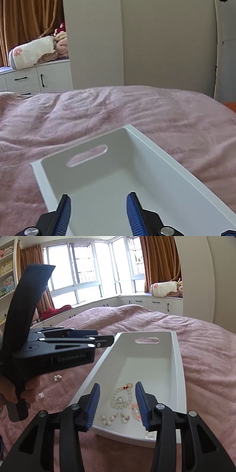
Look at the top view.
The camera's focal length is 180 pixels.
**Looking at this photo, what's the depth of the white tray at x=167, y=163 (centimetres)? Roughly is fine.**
24 centimetres.

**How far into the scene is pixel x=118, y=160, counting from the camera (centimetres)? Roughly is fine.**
34 centimetres.

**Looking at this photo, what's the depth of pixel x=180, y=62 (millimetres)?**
1335 millimetres.

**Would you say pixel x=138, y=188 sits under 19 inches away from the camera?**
Yes.

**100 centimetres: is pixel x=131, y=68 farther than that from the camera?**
Yes.

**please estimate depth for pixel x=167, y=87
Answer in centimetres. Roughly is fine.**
142 centimetres.

